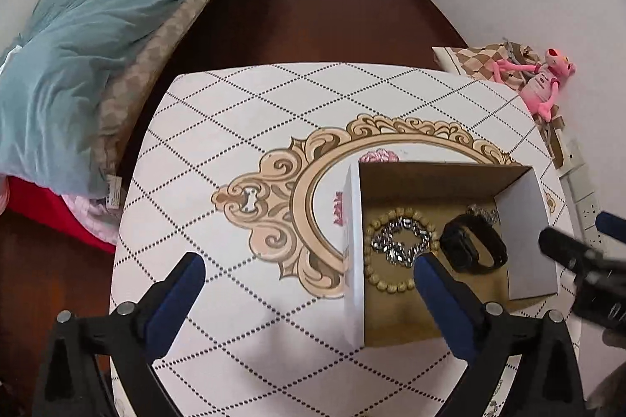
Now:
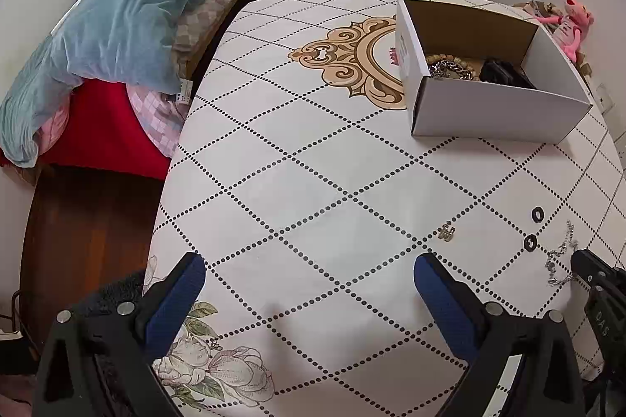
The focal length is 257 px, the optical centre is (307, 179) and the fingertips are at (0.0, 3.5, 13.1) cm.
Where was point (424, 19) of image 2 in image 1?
[377, 178]
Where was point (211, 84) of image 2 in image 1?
[131, 227]
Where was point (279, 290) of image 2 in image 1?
out of view
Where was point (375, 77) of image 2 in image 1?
[311, 249]
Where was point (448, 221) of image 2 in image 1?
[370, 406]
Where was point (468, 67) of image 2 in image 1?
[429, 226]
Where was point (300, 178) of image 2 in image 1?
[232, 369]
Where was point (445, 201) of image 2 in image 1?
[370, 391]
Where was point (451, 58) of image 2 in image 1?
[410, 213]
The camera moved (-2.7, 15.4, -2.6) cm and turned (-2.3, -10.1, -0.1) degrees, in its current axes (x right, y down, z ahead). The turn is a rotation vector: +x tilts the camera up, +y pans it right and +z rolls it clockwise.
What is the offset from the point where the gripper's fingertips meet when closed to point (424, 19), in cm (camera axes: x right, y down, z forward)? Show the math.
In image 1: (377, 178)
Lens distortion: too large to triangulate
Estimated depth ≈ 20.3 cm
Right of the camera ≈ 11.8 cm
Down from the camera ≈ -16.2 cm
Offset = (right, down, depth) − fingertips = (11.8, -16.2, 20.3) − (0.0, 3.5, 13.1) = (11.8, -19.7, 7.2) cm
Between the fingers? no
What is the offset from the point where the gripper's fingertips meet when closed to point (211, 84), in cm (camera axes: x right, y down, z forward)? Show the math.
In image 1: (131, 227)
Lens distortion: too large to triangulate
Estimated depth ≈ 28.0 cm
Right of the camera ≈ -11.6 cm
Down from the camera ≈ -11.6 cm
Offset = (right, down, depth) − fingertips = (-11.6, -11.6, 28.0) − (0.0, 3.5, 13.1) = (-11.6, -15.1, 14.9) cm
Between the fingers? no
